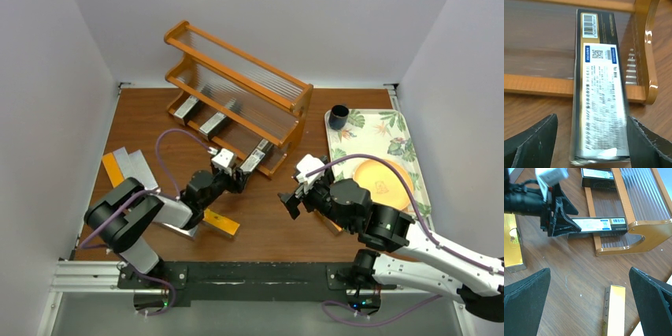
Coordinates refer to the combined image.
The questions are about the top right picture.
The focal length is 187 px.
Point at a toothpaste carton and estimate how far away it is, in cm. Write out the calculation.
Position in the image: (600, 98)
Opposite edges: (573, 87), (624, 87)
Size in the image = 624 - 573 = 51 px
Actual size ≈ 4.7 cm
Distance = focal length · actual size / size in the image = 187 · 4.7 / 51 = 17.2 cm
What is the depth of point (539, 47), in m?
0.271
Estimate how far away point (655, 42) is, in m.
0.312
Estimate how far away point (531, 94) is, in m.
0.233
